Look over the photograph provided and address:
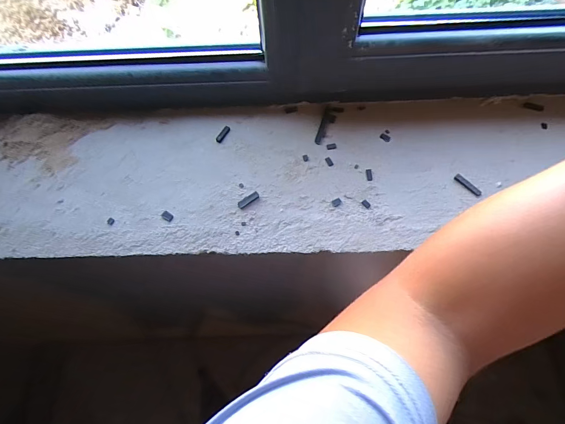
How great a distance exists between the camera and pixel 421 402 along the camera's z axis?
6.41 inches

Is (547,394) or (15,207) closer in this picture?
(15,207)

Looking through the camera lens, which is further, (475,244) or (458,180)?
(458,180)

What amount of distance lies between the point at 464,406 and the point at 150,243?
2.16m

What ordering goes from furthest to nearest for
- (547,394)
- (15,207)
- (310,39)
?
1. (547,394)
2. (15,207)
3. (310,39)

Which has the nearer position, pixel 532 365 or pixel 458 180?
pixel 458 180

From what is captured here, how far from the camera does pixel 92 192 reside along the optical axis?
0.44 meters

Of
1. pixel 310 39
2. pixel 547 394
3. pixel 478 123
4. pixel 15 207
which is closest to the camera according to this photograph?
pixel 310 39

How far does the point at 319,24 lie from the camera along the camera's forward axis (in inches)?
14.63

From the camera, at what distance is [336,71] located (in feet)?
1.44

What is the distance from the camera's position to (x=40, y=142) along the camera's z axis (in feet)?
1.54

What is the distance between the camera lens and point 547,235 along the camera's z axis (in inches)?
7.39

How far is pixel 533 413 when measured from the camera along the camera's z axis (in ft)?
6.03

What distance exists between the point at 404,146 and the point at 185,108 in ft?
1.07

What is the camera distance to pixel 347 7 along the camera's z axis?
0.35 meters

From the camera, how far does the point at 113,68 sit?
0.46 metres

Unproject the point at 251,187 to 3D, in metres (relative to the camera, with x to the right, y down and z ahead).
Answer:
(-0.042, -0.033, 0.448)

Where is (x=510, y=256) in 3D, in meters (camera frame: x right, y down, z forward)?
(0.132, 0.026, 0.191)

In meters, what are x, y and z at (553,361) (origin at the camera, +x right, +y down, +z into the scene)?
(1.545, 0.849, 1.876)

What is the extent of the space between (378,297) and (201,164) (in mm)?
324

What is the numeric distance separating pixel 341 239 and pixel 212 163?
0.20 m

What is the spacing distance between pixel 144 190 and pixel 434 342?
1.283ft

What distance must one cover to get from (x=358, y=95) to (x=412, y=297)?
1.184 ft
